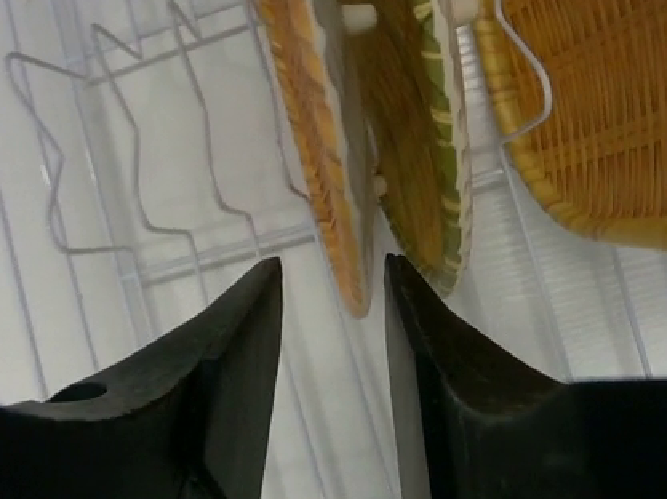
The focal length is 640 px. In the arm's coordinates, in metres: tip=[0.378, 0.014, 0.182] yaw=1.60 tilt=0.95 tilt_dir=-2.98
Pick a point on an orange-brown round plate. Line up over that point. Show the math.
Orange-brown round plate: pixel (304, 72)
Spot straight below the gripper: (339, 268)
Gap right in the image ≈ -0.001 m
Gap up in the image ≈ 0.042 m
Image right, in the arm's axes = (cos(yaw), sin(yaw)) = (cos(1.60), sin(1.60)) = (-0.029, 1.000)
Image up, in the arm's axes = (-sin(yaw), cos(yaw)) = (-1.000, -0.029)
Move = gap right · image right + gap up · image up = -0.001 · (-0.029, 1.000) + 0.042 · (-1.000, -0.029) = (-0.042, -0.002) m
Target = tip + move = (0.378, 0.014) + (-0.042, -0.002) = (0.336, 0.012) m
Distance to move = √((-0.042)² + (-0.002)²) = 0.042 m
Lined up already (within 0.02 m)? 0.042 ≥ 0.02, so no
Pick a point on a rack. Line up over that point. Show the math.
Rack: pixel (96, 120)
Spot straight below the gripper: (339, 268)
Gap right in the image ≈ -0.163 m
Gap up in the image ≈ 0.069 m
Image right, in the arm's axes = (cos(yaw), sin(yaw)) = (cos(1.60), sin(1.60)) = (-0.029, 1.000)
Image up, in the arm's axes = (-sin(yaw), cos(yaw)) = (-1.000, -0.029)
Move = gap right · image right + gap up · image up = -0.163 · (-0.029, 1.000) + 0.069 · (-1.000, -0.029) = (-0.064, -0.165) m
Target = tip + move = (0.378, 0.014) + (-0.064, -0.165) = (0.314, -0.151) m
Distance to move = √((-0.064)² + (-0.165)²) = 0.177 m
Lined up already (within 0.02 m)? 0.177 ≥ 0.02, so no
